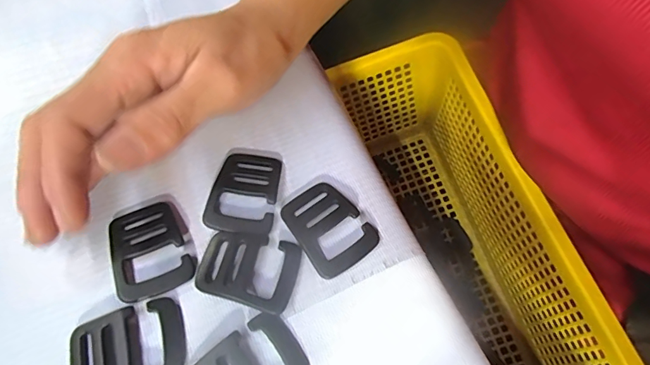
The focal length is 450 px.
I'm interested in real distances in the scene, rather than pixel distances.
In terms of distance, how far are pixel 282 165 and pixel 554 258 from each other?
183 millimetres

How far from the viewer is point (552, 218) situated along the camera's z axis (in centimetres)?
28.4

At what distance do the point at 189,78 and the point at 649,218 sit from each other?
0.742ft

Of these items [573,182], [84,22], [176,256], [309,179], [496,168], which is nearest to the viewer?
[176,256]

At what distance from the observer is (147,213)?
21.2 cm

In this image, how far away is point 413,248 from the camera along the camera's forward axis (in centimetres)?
21.1

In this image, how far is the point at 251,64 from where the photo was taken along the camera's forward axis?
18.8cm

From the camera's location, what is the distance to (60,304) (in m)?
0.194

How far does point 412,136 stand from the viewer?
429 mm

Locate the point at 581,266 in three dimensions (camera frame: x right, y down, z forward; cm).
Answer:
(15.4, 5.0, 26.9)

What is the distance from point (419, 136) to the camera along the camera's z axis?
428 mm

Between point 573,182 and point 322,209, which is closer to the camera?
point 322,209

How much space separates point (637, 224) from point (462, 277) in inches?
6.29

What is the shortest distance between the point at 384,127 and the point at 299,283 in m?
0.248

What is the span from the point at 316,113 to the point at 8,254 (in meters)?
0.161

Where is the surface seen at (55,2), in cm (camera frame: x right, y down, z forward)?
(-17.1, -11.4, 28.4)

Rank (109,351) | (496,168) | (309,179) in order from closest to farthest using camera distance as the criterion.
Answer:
(109,351) → (309,179) → (496,168)

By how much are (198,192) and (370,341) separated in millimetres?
107

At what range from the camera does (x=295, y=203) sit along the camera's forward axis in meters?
0.217

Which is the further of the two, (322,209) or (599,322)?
(599,322)

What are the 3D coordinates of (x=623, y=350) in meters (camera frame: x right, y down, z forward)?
(0.164, 0.092, 0.247)

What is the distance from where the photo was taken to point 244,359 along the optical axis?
0.597 feet

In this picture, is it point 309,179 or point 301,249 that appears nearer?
point 301,249
